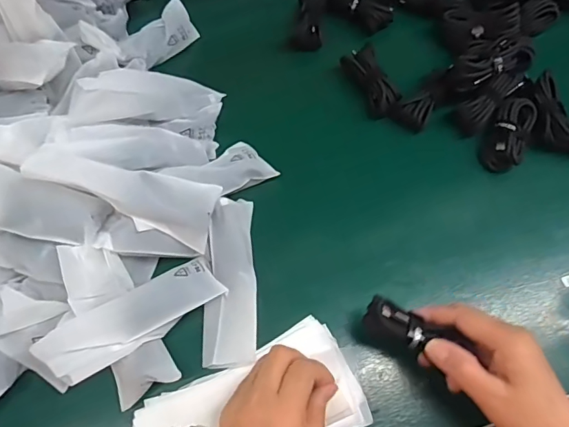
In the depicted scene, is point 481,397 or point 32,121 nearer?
point 481,397

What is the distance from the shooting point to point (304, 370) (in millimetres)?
338

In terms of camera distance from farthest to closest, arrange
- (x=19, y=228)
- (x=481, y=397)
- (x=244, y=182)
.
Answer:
(x=244, y=182) → (x=19, y=228) → (x=481, y=397)

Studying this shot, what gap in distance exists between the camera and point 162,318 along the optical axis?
383mm

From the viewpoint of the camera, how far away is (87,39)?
1.451 feet

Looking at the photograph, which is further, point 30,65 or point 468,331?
point 30,65

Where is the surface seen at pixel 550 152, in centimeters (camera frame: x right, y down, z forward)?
(26.1, -6.0, 44.7)

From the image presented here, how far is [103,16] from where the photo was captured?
0.497 meters

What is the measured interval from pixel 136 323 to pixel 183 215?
9.7 cm

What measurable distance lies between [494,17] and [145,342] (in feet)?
1.490

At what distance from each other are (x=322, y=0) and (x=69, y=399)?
47.4cm

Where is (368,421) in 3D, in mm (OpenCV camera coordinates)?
(67, 165, 363)

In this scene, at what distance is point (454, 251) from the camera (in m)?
0.428

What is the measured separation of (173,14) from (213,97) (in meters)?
0.109

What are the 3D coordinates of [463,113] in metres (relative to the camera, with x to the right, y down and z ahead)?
(0.178, -0.100, 0.455)

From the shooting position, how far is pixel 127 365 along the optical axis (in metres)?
0.366

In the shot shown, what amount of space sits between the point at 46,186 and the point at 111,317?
117mm

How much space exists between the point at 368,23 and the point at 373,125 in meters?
0.125

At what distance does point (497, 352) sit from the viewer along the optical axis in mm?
314

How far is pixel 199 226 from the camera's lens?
1.321 feet

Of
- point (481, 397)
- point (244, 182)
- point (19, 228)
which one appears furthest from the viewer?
point (244, 182)

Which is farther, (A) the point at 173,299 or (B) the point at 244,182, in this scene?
(B) the point at 244,182

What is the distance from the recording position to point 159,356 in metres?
0.379
